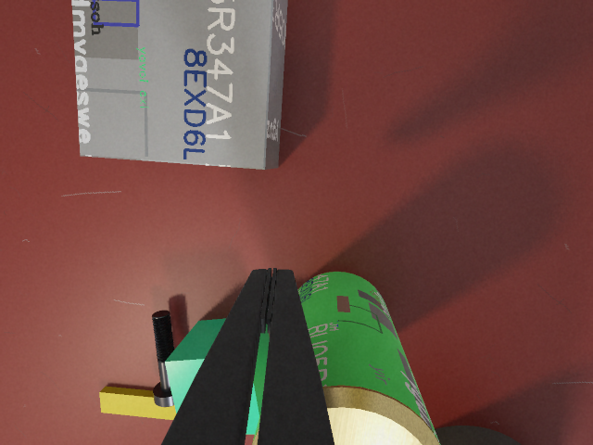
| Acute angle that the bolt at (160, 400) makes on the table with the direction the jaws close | 87° |
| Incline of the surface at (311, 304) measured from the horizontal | 90° |
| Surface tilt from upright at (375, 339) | 0° |
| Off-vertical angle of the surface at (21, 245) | 90° |
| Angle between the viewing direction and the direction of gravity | 12° |
